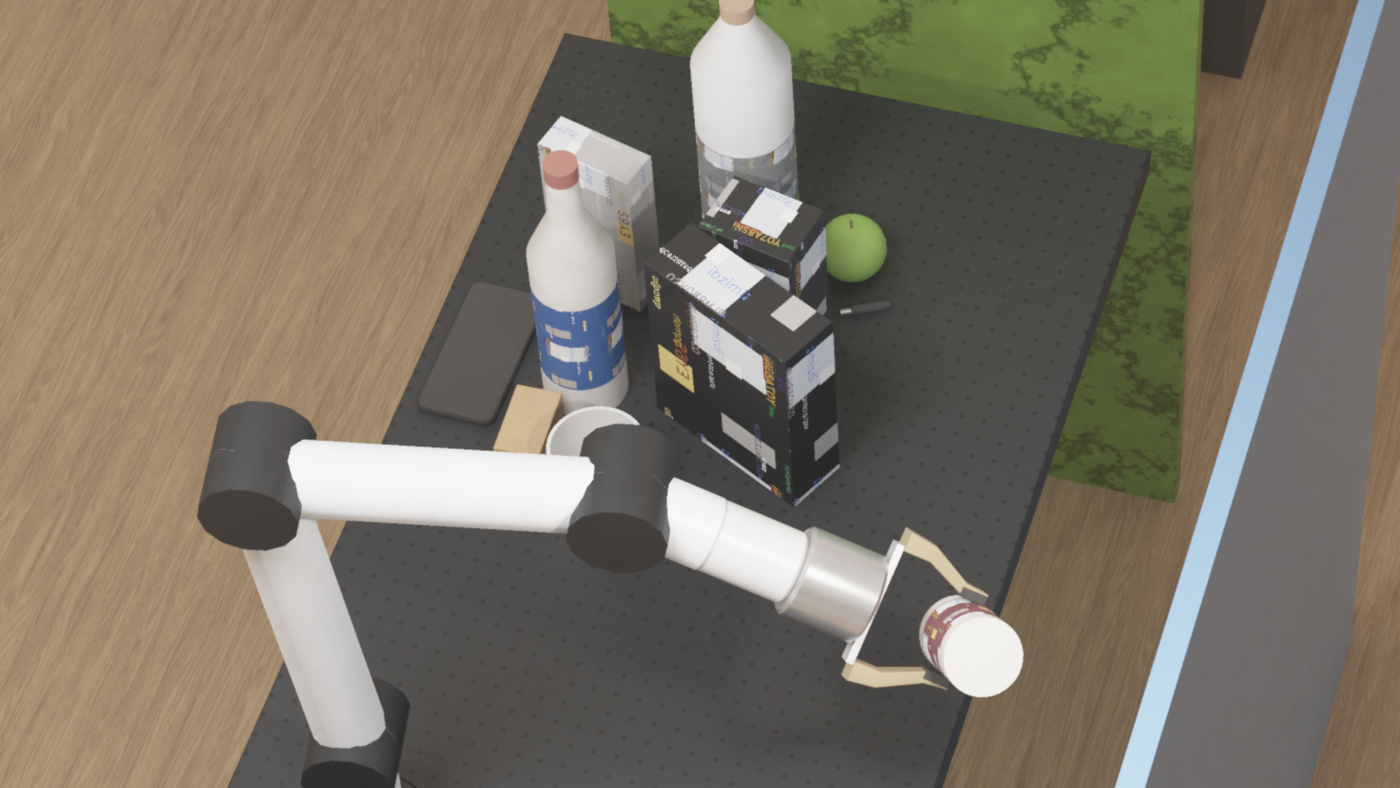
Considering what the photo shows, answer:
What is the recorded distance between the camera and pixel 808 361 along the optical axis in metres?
3.83

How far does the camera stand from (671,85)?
427.3 cm

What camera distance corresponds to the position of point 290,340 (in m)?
5.04

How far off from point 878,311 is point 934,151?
198mm

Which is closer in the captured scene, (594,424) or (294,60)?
(594,424)

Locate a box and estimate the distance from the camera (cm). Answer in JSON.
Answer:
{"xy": [743, 364], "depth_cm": 386.0}

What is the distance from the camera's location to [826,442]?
12.930ft

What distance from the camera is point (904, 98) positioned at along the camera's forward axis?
446.0cm

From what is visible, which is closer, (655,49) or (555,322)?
(555,322)

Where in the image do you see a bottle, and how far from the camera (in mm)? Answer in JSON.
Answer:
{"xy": [971, 646], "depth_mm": 3372}

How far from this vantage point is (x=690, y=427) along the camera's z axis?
4013 millimetres

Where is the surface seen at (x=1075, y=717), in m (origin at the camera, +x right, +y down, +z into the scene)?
(0.386, 0.332, 4.677)

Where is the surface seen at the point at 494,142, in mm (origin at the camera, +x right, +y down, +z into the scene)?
(-235, -287, 5202)

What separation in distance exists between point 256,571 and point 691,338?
597mm

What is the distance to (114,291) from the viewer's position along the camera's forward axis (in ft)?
16.72

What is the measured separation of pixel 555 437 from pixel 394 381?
1078mm

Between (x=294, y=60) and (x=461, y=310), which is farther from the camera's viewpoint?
(x=294, y=60)

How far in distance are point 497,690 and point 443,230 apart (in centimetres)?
134.2

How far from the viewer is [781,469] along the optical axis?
12.904 ft
